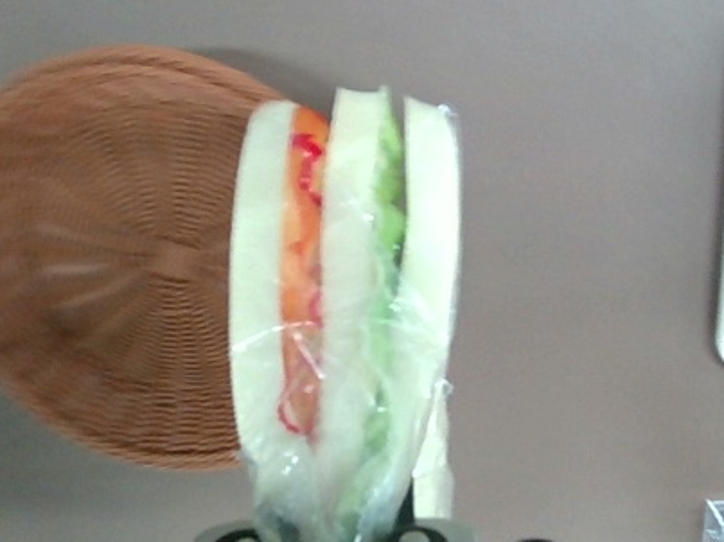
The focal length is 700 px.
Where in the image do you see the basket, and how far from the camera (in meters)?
(94, 261), 0.515 meters

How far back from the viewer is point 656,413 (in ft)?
1.717

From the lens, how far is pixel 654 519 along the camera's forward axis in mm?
557

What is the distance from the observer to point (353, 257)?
138 millimetres

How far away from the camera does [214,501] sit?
1.952 feet

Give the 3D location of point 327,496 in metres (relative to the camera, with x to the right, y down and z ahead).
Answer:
(-0.006, 0.038, 0.120)

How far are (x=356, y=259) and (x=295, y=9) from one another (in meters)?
0.357

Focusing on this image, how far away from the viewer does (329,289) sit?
0.136 metres

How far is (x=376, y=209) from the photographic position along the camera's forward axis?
144 mm

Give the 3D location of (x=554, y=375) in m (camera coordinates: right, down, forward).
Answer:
(0.147, 0.080, 0.521)

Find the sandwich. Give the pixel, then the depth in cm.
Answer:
[340,314], 13.3 cm

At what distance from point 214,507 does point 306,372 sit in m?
0.512

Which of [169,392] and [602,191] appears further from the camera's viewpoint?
[169,392]

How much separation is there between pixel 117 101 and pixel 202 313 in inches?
6.13

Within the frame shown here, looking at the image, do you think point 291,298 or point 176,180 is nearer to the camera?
point 291,298

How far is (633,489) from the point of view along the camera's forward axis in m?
0.549

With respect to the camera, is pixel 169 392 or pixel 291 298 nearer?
pixel 291 298

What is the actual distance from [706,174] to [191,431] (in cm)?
41.2

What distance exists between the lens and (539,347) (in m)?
0.515
